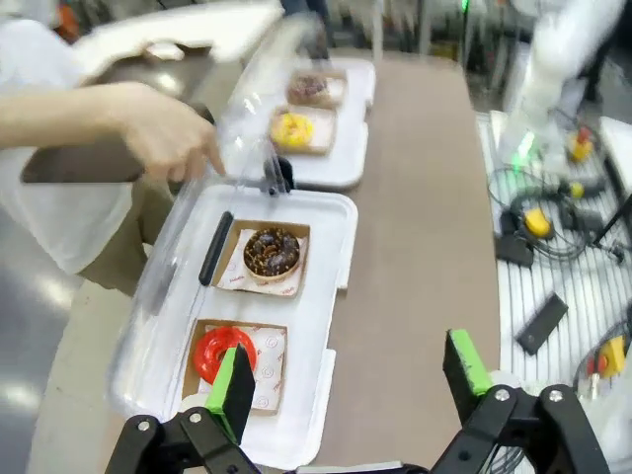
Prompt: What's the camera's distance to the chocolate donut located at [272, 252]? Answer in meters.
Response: around 0.576 meters

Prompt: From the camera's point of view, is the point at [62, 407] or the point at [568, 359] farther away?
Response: the point at [62, 407]

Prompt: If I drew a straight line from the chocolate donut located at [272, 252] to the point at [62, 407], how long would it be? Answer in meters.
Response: around 1.465 meters

